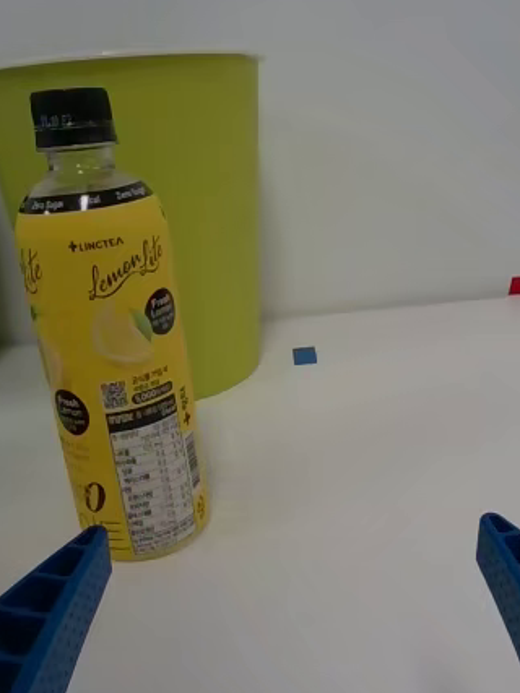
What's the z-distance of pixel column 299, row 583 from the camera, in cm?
approx. 27.8 cm
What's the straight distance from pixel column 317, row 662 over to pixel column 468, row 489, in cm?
approx. 13.6 cm
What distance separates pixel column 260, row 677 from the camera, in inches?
approx. 9.2 in
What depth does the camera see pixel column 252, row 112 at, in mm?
approx. 446 mm
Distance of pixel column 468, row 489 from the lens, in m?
approx. 0.330 m
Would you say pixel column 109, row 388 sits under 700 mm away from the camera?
yep
